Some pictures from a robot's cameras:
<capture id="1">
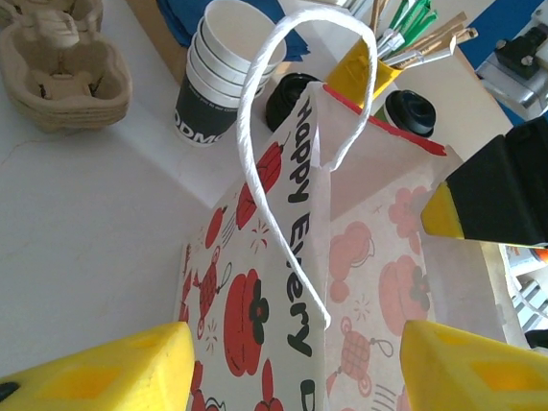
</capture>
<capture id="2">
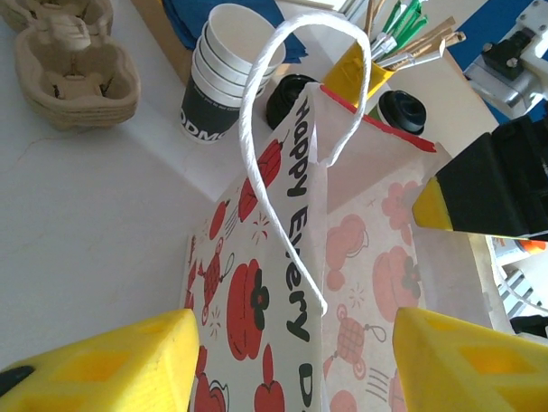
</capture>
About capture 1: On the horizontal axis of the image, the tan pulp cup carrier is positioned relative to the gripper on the left.
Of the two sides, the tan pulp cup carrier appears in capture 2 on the left.
